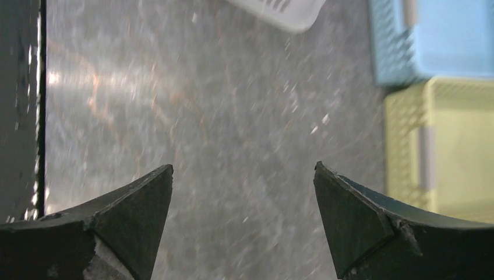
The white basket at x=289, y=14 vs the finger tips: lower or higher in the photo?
Higher.
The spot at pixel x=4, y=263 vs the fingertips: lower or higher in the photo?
Lower.
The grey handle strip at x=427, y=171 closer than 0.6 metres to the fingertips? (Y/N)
Y.
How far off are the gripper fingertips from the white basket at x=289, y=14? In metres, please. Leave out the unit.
0.295
